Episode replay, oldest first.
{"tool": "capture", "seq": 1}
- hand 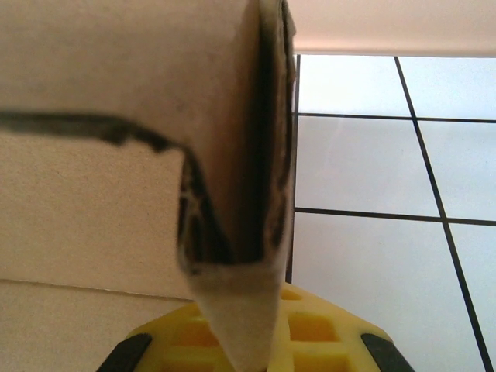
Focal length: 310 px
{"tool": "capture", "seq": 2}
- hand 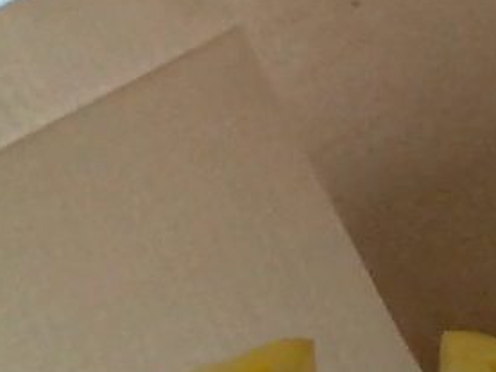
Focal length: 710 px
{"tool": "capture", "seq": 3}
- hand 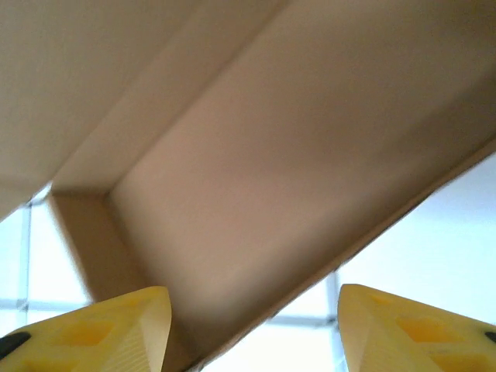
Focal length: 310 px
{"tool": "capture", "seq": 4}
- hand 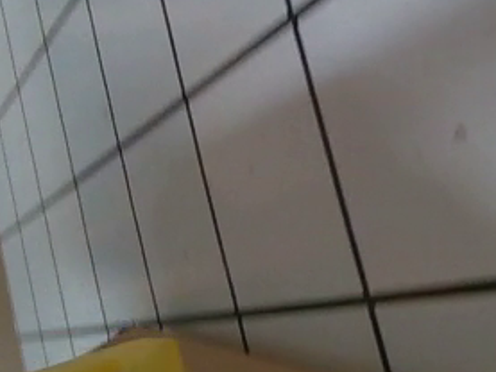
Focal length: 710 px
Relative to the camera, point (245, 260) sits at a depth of 0.309 m.
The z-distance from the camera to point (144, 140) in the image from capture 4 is 0.385 m.
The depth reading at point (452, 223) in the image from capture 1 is 0.198 m.
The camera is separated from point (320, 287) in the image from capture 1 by 0.178 m.
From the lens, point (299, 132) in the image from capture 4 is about 0.254 m away.
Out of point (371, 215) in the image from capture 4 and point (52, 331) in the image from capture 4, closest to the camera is point (371, 215) in the image from capture 4.
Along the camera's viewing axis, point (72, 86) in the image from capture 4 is 0.477 m out.
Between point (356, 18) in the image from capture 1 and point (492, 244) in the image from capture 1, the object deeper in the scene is point (356, 18) in the image from capture 1.
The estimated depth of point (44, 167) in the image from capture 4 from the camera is 0.573 m.
